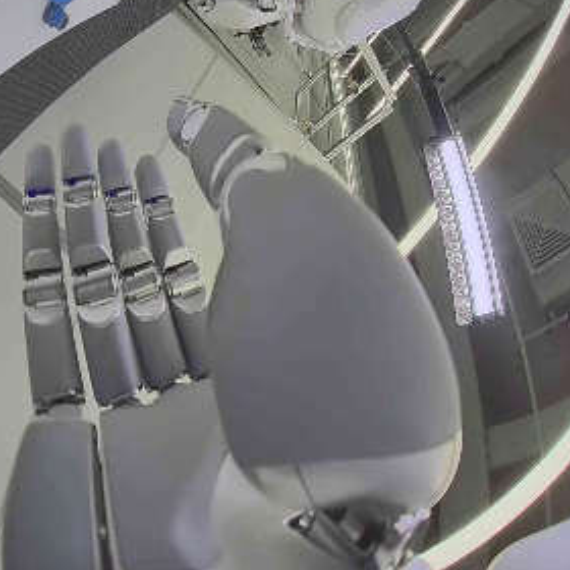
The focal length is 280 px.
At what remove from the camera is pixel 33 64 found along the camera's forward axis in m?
0.19

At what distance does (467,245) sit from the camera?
0.60 m

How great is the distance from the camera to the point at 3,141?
22.3 cm

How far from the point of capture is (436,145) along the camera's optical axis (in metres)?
0.64

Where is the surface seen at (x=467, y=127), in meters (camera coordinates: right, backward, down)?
(2.171, -2.635, -1.319)

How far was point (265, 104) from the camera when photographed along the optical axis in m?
1.24

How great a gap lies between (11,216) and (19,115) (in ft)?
1.51

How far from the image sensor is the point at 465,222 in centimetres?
60.5

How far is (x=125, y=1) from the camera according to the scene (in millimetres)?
296

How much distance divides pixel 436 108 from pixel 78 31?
828 millimetres

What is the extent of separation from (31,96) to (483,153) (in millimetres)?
2179

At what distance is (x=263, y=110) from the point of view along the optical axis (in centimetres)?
125.4

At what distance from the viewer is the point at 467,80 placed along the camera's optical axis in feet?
8.92

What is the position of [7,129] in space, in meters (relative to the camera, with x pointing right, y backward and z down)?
(-0.366, -0.217, -0.147)

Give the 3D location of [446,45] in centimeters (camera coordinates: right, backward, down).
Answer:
(227.7, -277.5, -235.8)
